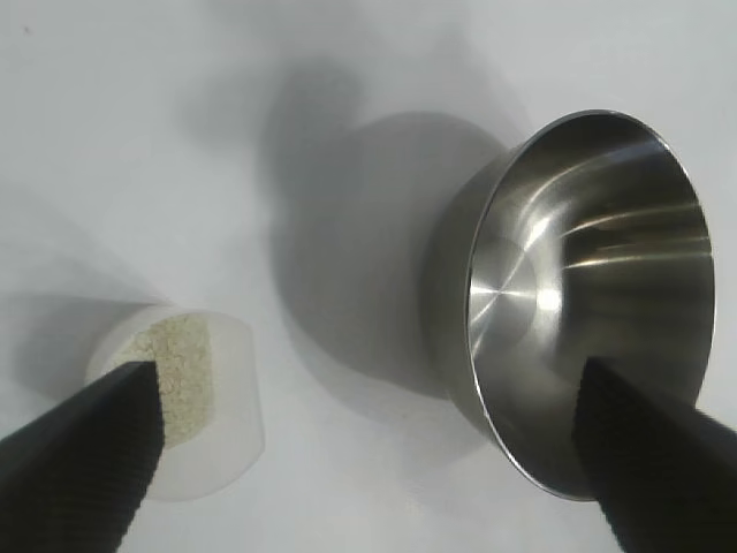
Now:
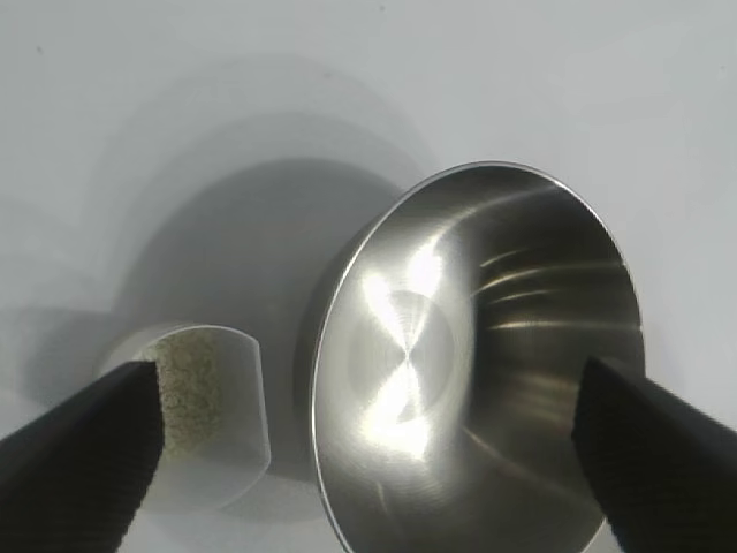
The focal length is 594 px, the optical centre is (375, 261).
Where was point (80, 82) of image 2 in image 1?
[69, 64]
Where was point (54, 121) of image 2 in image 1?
[44, 104]
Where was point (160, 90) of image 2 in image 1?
[151, 73]
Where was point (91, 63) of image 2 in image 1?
[80, 46]
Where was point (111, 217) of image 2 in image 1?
[102, 202]
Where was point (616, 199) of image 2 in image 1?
hidden
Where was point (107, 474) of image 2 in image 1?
on the gripper
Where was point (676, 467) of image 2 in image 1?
on the gripper
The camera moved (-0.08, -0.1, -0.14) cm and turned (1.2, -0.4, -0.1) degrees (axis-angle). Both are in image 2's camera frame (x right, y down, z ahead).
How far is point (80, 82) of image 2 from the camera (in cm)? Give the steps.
Match in image 1: (69, 64)
Lens distortion: small
Without the rotation = (69, 64) rotated by (-1.2, 0.4, 0.1) degrees = (77, 78)
Parallax in y = 78 − 82 = -4 px, too small to triangulate
Depth by eye ≈ 28.9 cm
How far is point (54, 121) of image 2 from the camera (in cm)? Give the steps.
Match in image 1: (44, 104)
Lens distortion: small
Without the rotation = (44, 104) rotated by (-1.2, 0.4, 0.1) degrees = (51, 117)
Parallax in y = 117 − 121 = -4 px, too small to triangulate
Depth by eye ≈ 28.2 cm
